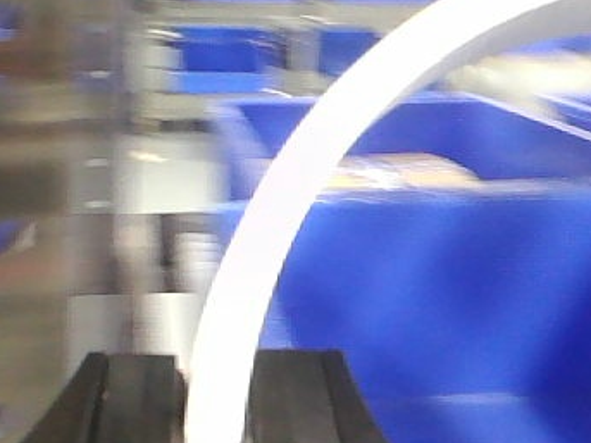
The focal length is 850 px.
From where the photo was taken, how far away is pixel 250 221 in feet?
0.386

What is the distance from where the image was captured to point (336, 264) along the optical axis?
24.69 inches

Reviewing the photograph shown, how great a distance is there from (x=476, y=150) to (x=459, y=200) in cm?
42.6

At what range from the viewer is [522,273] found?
0.652m

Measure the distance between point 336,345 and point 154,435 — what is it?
1.806 feet

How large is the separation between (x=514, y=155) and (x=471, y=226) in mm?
342

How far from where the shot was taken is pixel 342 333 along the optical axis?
642 mm

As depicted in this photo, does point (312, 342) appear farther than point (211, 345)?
Yes

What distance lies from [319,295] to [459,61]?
50.7cm

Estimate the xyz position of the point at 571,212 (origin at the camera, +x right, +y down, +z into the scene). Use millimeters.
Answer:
(194, -7, 643)

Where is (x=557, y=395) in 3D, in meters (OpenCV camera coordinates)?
(0.189, 0.126, 0.669)

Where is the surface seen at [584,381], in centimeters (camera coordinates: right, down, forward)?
(20.9, 11.6, 67.2)

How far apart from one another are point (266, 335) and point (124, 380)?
42.3cm

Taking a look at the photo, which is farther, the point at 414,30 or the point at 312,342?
the point at 312,342

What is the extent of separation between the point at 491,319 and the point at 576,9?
54.8 cm

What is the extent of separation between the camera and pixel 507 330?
0.662 metres

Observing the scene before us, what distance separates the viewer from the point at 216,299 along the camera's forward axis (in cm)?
11.7

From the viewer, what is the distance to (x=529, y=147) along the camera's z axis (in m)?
0.926

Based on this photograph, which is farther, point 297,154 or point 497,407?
point 497,407

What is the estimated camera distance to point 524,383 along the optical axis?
0.676 meters

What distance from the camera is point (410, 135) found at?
3.644ft
